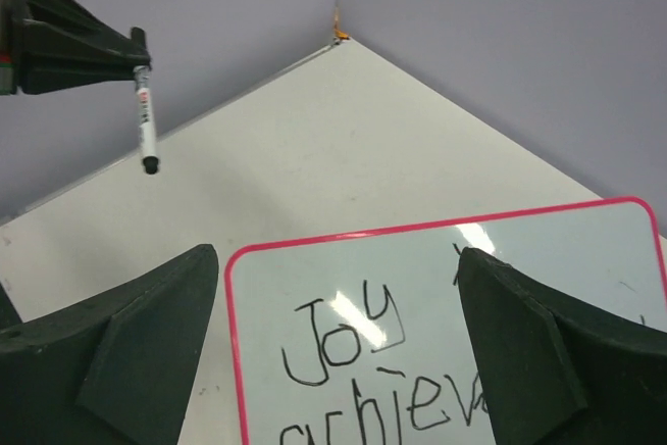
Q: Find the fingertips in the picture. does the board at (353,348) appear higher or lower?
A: Lower
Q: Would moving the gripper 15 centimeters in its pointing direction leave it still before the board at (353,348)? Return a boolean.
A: False
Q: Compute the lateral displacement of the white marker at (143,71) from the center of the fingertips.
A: Left 0.145 meters
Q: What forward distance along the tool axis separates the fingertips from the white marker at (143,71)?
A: 0.198 meters
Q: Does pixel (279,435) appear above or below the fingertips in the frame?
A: Below
